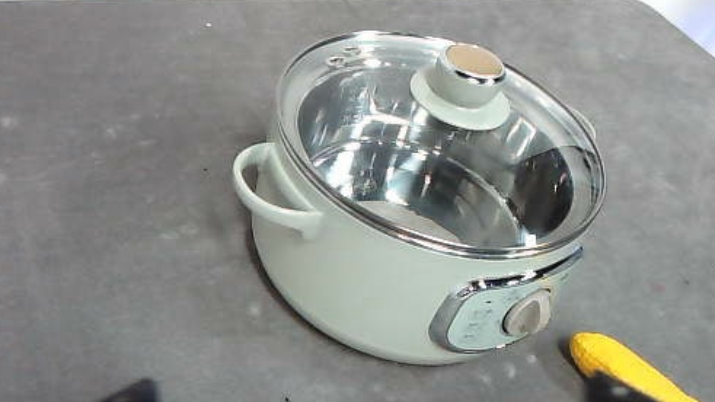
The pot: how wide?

0.215 m

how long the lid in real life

0.235 m

